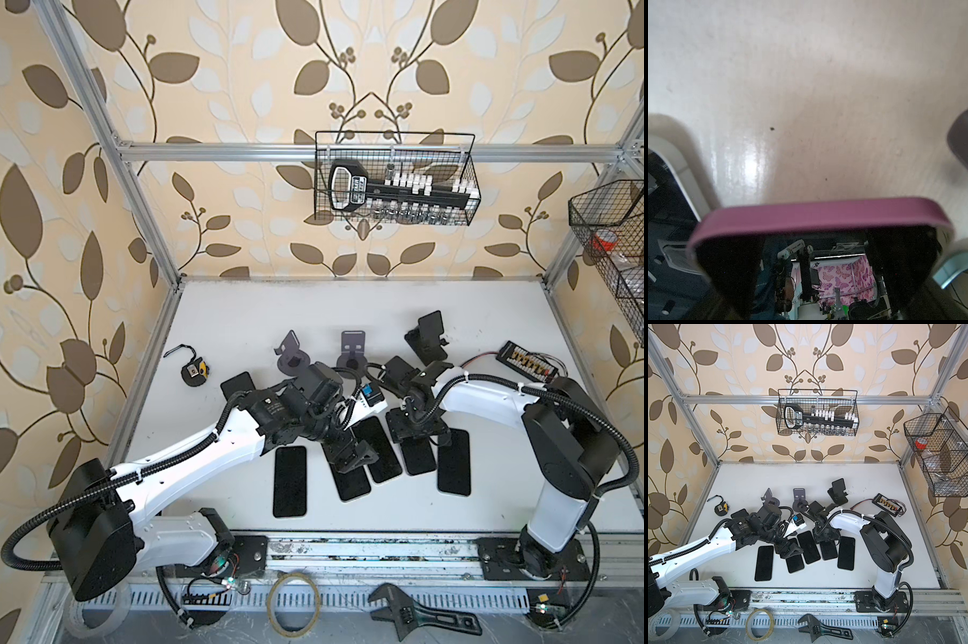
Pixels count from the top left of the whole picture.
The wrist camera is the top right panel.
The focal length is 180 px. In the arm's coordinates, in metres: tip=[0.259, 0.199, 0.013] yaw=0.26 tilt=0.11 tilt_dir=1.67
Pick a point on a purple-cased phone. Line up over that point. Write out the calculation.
Purple-cased phone: at (820, 213)
Where the gripper would land: (825, 257)
Offset right in the image ≈ -0.002 m
Offset up in the image ≈ 0.052 m
Image right, in the arm's axes = (cos(yaw), sin(yaw)) = (cos(0.26), sin(0.26)) = (0.966, 0.257)
Image up, in the arm's axes = (-sin(yaw), cos(yaw)) = (-0.257, 0.966)
Move = offset right · image right + offset up · image up = -0.002 · (0.966, 0.257) + 0.052 · (-0.257, 0.966) = (-0.015, 0.050) m
New position = tip + move = (0.259, 0.199) + (-0.015, 0.050) = (0.244, 0.249) m
Distance to move = √((-0.015)² + 0.050²) = 0.052 m
Lined up before moving (within 0.02 m)? 0.052 ≥ 0.02, so no
